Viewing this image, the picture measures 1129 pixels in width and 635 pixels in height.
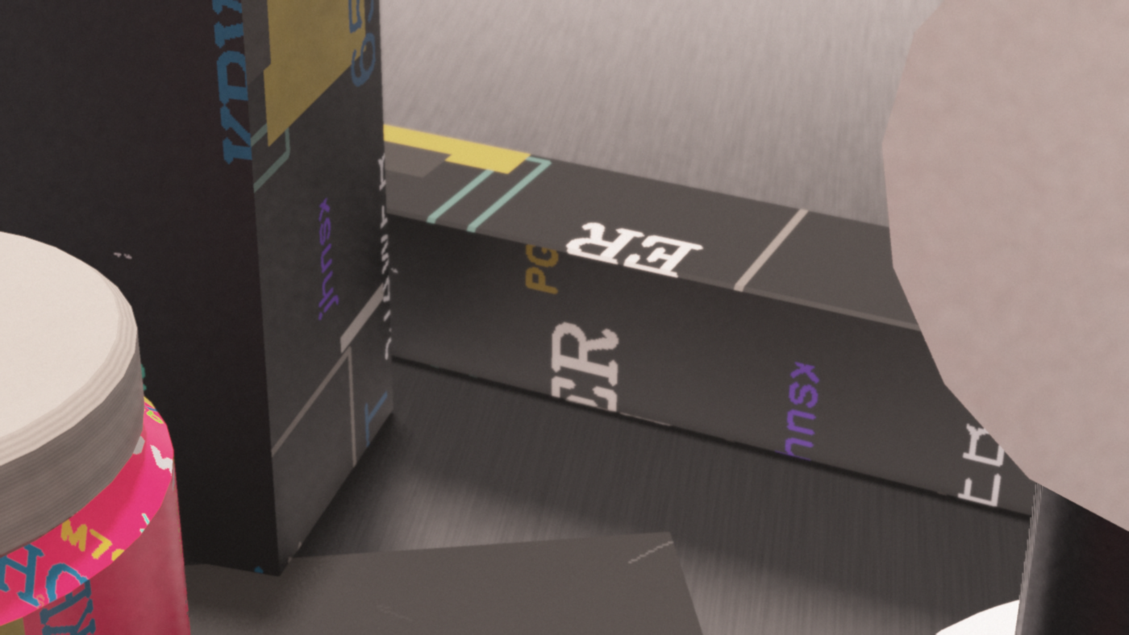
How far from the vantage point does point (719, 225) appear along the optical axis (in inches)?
17.45

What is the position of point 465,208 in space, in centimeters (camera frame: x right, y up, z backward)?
(-2.2, 2.4, -44.9)

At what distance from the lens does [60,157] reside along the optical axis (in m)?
0.359

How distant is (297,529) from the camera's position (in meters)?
0.396

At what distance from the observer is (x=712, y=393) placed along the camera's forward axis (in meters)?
0.432

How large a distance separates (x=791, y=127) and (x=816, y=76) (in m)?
0.041

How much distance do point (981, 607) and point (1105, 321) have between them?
0.163 meters

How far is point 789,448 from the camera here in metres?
0.430

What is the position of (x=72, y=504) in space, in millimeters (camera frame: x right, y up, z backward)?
(-56, -21, -233)

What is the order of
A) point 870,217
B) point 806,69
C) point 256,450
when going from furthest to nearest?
point 806,69
point 870,217
point 256,450

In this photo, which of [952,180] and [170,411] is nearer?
[952,180]

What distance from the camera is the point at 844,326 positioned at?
411 millimetres

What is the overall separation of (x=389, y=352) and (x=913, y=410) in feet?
0.365

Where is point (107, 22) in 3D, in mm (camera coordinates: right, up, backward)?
(-77, 50, -343)

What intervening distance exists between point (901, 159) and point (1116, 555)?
58mm

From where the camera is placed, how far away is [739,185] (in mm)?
551

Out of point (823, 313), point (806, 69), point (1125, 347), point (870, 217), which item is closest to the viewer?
point (1125, 347)

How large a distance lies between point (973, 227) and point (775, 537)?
17.0cm

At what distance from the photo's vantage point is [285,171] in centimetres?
36.4

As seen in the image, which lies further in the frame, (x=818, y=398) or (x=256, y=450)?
(x=818, y=398)

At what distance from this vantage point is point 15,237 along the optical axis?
267mm

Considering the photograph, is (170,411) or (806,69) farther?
(806,69)

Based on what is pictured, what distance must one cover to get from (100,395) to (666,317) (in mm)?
208
